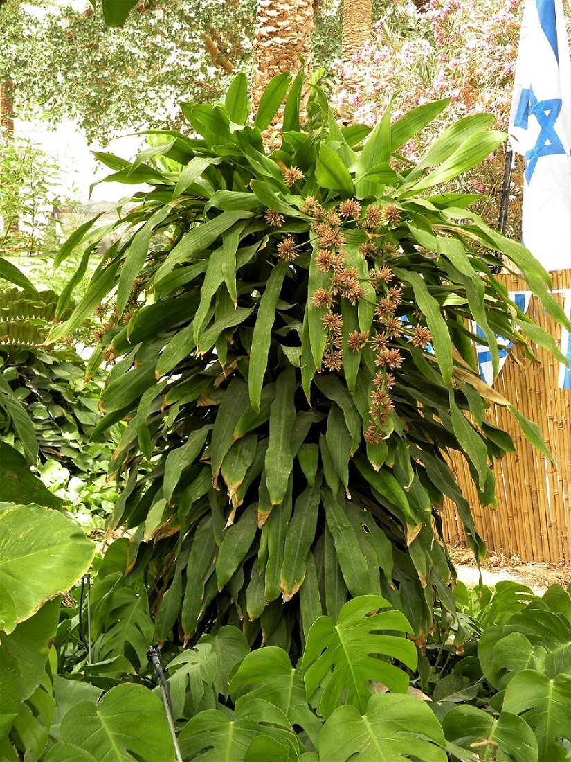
In this picture, how far from the camera is the broad green leaf seen at (264, 334)? [m] Just the number.
3.75
In this picture, how far from the camera is the monstera leaf seen at (356, 653)? [m] Just the number.
3.33
In this picture, how far from the camera is pixel (34, 493)? [m] Just the number.
3.41
In this picture, how far from the camera is pixel (113, 7)? [m] Just the number.
2.32
